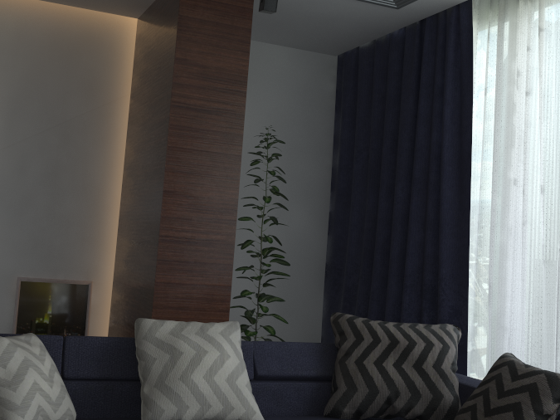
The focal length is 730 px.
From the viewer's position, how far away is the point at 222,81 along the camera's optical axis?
13.8ft

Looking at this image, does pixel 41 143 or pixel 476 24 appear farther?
pixel 41 143

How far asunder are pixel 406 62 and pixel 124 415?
9.85 feet

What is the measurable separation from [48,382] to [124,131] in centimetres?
280

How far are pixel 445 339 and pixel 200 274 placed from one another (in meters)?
1.44

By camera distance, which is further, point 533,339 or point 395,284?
point 395,284

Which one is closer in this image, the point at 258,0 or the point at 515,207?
the point at 515,207

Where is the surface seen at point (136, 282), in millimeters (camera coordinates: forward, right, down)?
(4379, -862, 435)

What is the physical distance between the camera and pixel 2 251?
477 centimetres

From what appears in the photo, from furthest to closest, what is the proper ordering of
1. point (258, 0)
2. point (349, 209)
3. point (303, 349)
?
point (349, 209), point (258, 0), point (303, 349)

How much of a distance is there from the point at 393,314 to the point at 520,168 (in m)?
1.30

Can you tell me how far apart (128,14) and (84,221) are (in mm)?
1465

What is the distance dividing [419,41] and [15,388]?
3.40 m

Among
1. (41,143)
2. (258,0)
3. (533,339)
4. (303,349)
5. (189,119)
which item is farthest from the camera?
(41,143)

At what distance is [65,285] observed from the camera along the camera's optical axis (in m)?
4.93

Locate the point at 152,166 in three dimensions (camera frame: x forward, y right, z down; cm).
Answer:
(431, -76, -26)

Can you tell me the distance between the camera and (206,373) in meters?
2.85

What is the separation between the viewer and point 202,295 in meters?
4.14

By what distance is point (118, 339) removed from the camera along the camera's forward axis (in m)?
2.98

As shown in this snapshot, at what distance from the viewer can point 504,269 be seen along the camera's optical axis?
13.3 feet

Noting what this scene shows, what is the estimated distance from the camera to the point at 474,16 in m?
4.38

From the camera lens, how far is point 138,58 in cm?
490

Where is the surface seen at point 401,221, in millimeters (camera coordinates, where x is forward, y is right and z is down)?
(4772, 779, 69)
